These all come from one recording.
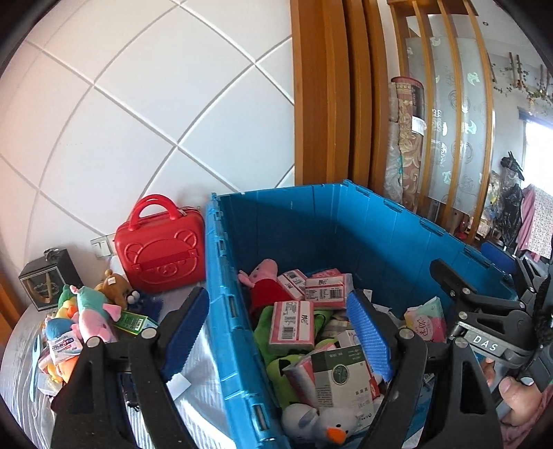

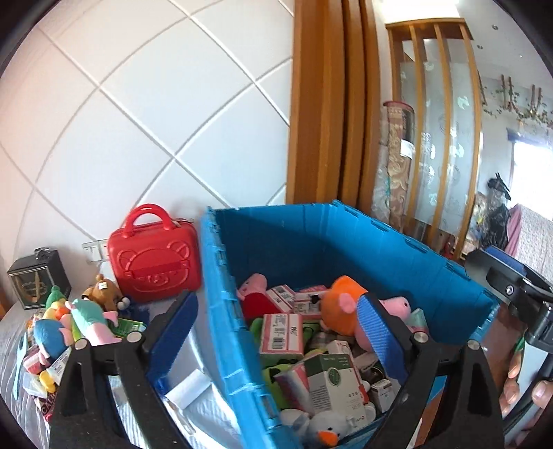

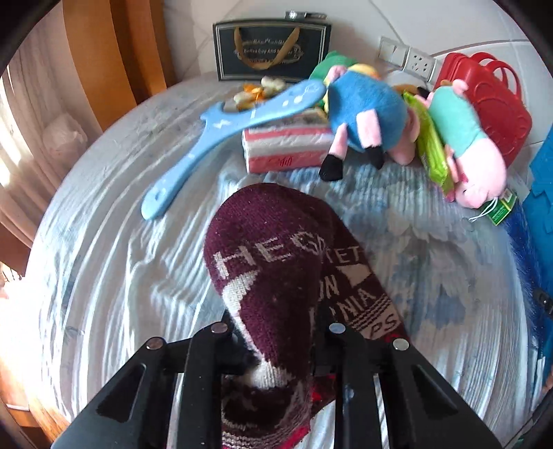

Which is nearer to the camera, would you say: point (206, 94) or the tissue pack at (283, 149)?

the tissue pack at (283, 149)

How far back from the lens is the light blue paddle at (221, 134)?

approximately 23.7 cm

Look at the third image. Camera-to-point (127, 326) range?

approximately 15.9 cm

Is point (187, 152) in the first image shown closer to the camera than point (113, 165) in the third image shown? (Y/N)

N

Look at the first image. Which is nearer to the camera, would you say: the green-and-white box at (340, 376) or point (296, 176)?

the green-and-white box at (340, 376)

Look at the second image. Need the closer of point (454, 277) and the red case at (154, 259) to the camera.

point (454, 277)

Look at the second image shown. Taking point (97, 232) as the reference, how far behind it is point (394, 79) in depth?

approximately 44.9 cm

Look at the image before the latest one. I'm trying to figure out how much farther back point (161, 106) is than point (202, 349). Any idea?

approximately 9.7 cm

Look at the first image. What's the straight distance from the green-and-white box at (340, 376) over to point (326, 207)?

approximately 48.4 cm

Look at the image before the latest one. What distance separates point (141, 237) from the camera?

approximately 51.3 cm

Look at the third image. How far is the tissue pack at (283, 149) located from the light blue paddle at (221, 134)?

approximately 8.1 cm

